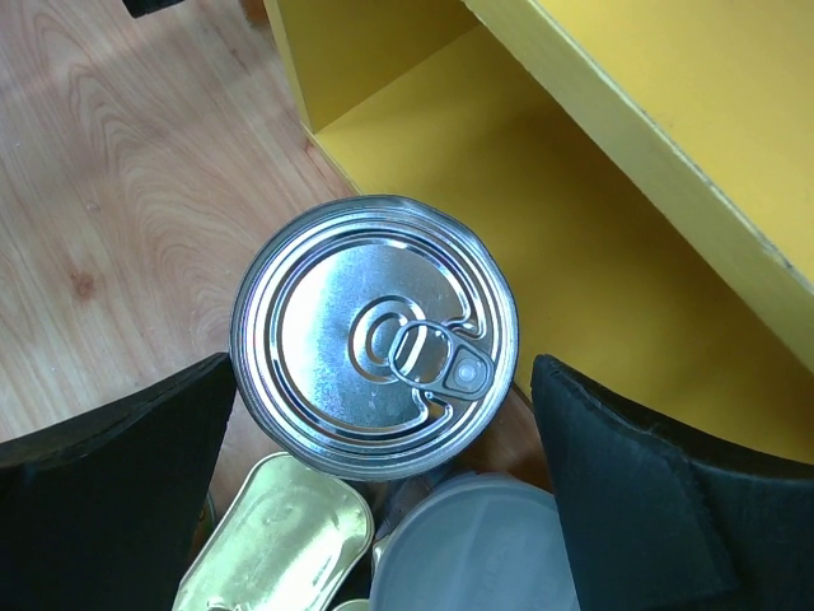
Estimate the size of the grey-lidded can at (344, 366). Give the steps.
Actual size: about 8.2 cm
Edges: (274, 437), (475, 236)
Size in the image = sqrt((475 - 274)^2 + (437 - 236)^2) = 284 px
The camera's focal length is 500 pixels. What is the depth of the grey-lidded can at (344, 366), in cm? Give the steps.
Distance from the camera = focal length * actual size / size in the image = 500 * 8.2 / 284 = 14.4 cm
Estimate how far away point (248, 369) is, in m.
0.14
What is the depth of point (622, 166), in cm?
8.5
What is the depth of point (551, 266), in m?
0.26
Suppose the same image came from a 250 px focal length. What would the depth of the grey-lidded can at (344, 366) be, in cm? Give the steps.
Distance from the camera = focal length * actual size / size in the image = 250 * 8.2 / 284 = 7.2 cm
